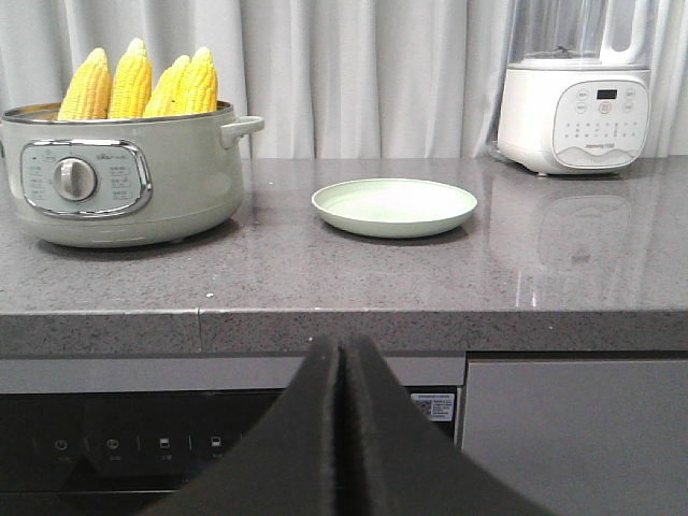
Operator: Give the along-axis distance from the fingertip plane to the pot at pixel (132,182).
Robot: about 39.7 cm
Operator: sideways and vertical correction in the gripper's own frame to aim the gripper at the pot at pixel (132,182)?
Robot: 19.6 cm to the left, 5.8 cm down
